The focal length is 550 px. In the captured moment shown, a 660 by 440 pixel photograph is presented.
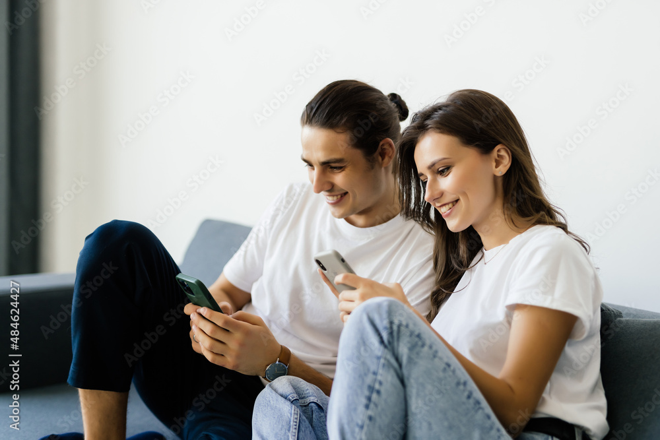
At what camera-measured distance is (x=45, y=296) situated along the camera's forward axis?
5.29ft

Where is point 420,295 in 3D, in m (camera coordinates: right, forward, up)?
(0.21, 1.29, -0.18)

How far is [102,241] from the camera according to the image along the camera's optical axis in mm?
1157

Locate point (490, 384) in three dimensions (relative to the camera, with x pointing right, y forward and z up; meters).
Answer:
(0.25, 0.86, -0.26)

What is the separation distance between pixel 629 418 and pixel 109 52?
295cm

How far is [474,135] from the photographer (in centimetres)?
109

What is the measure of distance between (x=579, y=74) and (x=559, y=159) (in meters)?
0.20

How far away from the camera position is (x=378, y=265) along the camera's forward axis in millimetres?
1371

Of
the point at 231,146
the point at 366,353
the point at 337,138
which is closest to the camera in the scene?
the point at 366,353

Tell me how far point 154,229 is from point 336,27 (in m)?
1.50

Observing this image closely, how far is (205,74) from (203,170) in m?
0.43

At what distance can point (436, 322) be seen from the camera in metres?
1.19

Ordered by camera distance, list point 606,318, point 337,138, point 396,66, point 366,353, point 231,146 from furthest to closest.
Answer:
point 231,146
point 396,66
point 337,138
point 606,318
point 366,353

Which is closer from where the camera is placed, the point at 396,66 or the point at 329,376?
the point at 329,376

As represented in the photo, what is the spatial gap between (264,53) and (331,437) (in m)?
1.68

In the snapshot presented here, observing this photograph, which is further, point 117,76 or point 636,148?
point 117,76

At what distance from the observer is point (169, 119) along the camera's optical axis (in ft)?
8.76

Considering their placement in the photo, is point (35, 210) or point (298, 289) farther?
point (35, 210)

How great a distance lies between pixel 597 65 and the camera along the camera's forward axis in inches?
49.1

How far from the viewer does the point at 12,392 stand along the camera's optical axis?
1.52 m

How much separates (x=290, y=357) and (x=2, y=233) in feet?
7.72

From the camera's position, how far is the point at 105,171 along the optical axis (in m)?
3.08

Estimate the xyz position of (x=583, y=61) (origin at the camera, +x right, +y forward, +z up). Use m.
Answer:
(0.59, 1.27, 0.37)
